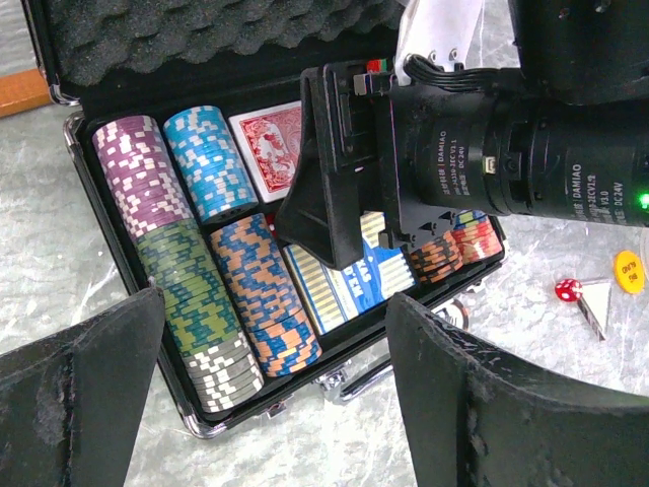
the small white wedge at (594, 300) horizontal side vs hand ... Right
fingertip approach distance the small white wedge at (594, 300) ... 6.5 in
